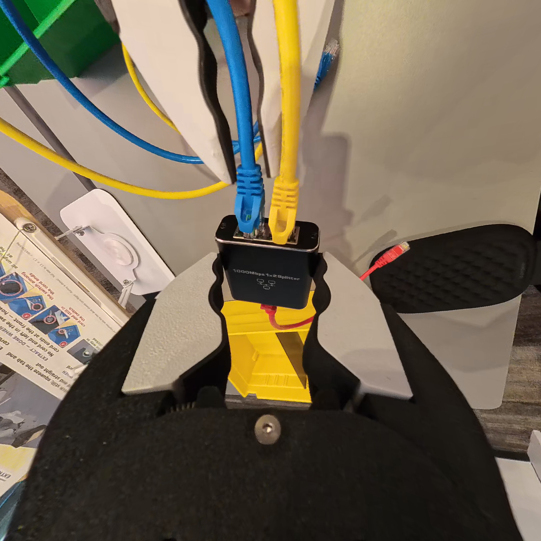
How far into the scene is the green bin near (52, 38), counting from the camera?
A: 9.2cm B: 19.7cm C: 90.5cm D: 42.2cm
B
How far into the scene is the blue plug near (248, 202), counting from the camera?
A: 1.0cm B: 2.2cm C: 4.8cm D: 10.4cm
D
How far into the scene is the yellow bin near (266, 360), counting from the camera?
A: 55.5cm B: 91.8cm
A
How far into the scene is the black switch near (268, 275), counting from the camera?
A: 7.4cm B: 12.7cm C: 4.3cm D: 21.9cm
B
How far into the scene is the yellow plug near (285, 204), counting from the camera?
A: 34.4cm B: 10.1cm C: 63.6cm D: 18.6cm
B
How far into the scene is the spot at (505, 278), counting from the camera?
A: 42.1cm B: 29.2cm
B
Report the depth value at the spot at (539, 163).
A: 23.3cm B: 9.8cm C: 15.1cm
A
Would the spot at (173, 467) be farther from the viewpoint than the spot at (381, 44)?
A: Yes B: No
B
